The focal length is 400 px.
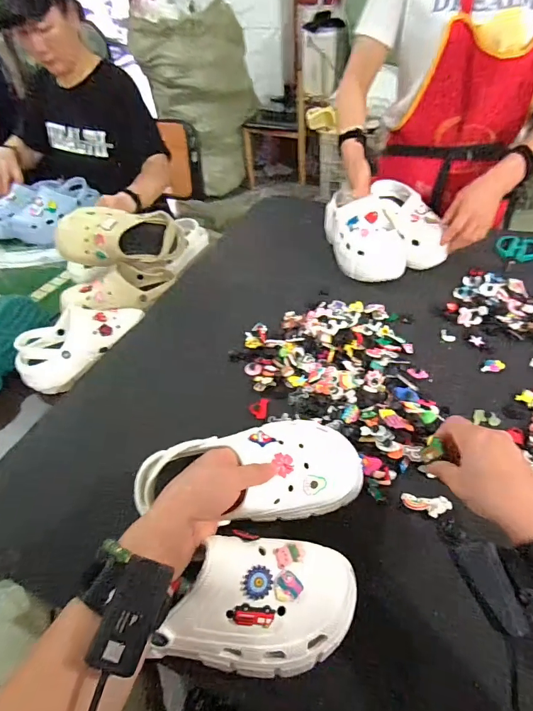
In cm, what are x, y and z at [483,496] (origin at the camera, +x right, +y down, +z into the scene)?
(18.8, 12.3, 32.8)

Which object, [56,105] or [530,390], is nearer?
[530,390]

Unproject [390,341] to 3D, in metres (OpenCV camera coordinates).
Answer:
(0.207, -0.019, 0.662)

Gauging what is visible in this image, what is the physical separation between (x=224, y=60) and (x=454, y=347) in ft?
7.627

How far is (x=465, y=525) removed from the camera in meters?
0.426

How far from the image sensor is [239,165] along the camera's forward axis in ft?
8.997

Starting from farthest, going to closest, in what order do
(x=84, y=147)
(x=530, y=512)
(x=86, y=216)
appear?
(x=84, y=147)
(x=86, y=216)
(x=530, y=512)

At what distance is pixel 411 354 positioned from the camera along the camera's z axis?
0.643 meters

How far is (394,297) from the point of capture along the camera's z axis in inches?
29.86

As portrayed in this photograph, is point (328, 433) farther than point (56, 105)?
No

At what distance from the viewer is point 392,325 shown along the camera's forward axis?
0.696m

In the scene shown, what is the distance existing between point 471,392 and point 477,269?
0.318m

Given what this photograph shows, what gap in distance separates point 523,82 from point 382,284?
0.434m

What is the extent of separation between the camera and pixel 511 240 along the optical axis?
845 mm

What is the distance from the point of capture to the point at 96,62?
1224 mm

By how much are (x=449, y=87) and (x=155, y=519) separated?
893 mm

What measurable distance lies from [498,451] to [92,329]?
69.0 centimetres

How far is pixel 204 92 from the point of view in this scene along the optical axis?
2341 mm

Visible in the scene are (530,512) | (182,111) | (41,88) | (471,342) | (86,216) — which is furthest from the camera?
(182,111)

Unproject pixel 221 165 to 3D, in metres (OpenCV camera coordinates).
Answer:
(-0.261, -1.145, 2.656)

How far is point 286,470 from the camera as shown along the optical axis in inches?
15.83

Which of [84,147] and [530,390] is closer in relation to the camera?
[530,390]

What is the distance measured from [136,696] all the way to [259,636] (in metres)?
0.353
